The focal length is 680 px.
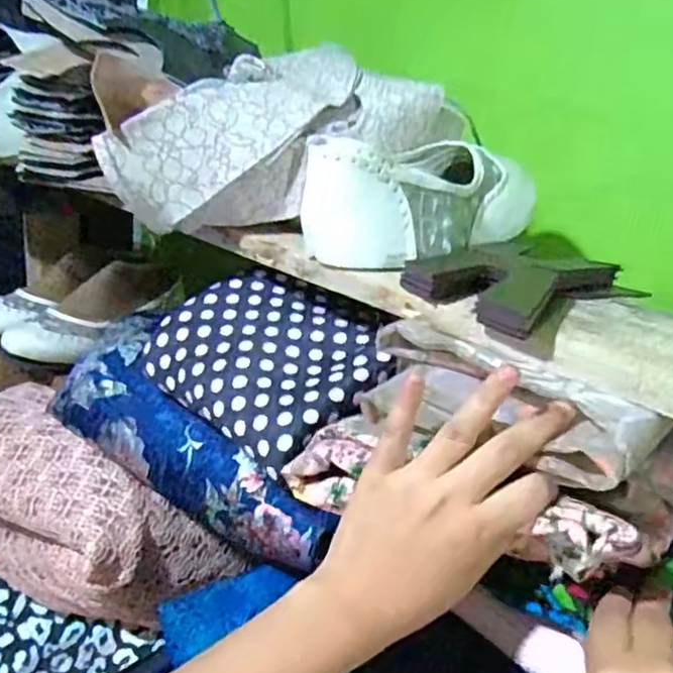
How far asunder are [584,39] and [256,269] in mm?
480

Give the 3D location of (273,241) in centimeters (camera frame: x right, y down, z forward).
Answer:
(-4.6, -6.8, 50.4)

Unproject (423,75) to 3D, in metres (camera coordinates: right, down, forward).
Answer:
(0.102, -0.310, 0.855)

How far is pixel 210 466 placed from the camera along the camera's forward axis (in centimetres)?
50.2

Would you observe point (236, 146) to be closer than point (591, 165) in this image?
Yes

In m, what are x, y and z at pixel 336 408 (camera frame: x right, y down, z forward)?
(0.000, 0.048, 0.446)

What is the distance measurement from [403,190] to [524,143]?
333 mm

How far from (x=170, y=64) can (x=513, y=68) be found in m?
0.413

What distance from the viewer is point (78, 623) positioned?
25.31 inches

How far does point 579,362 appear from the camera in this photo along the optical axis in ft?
1.246

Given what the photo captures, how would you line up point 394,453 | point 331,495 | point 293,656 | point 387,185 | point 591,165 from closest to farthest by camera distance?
1. point 293,656
2. point 394,453
3. point 331,495
4. point 387,185
5. point 591,165

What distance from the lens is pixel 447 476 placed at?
0.326m

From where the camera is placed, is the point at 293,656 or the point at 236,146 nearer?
the point at 293,656

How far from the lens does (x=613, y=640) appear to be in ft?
0.971

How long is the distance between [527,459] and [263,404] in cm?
19.1

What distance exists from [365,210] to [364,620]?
262 millimetres

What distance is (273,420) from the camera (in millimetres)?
443

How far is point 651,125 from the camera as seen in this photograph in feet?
2.335

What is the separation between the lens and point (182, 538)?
22.79 inches

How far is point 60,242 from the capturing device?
0.803 metres

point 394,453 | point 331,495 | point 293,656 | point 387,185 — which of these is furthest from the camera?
point 387,185

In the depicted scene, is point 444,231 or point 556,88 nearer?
point 444,231

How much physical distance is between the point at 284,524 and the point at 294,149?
269mm
